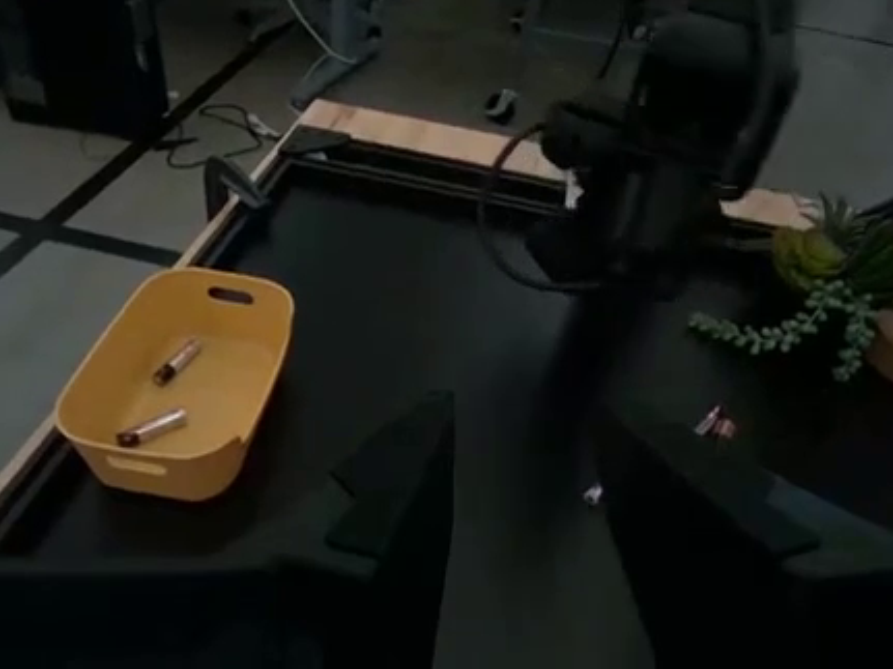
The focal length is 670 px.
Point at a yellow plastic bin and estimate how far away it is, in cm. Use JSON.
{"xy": [228, 309], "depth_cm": 48.7}
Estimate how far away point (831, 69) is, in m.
3.67
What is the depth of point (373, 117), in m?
0.81
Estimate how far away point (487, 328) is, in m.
0.56
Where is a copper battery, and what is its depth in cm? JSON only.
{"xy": [173, 421], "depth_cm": 43.5}
